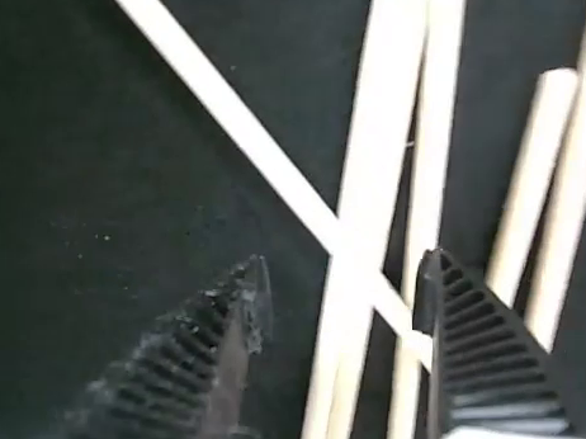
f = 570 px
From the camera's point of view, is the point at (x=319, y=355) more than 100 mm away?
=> yes
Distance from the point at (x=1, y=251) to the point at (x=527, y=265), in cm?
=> around 11.6 cm
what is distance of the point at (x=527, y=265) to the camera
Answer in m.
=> around 0.131 m
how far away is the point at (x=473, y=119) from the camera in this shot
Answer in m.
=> around 0.119 m
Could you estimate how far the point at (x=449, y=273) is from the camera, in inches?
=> around 4.3 in
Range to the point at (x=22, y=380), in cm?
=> around 13.5 cm
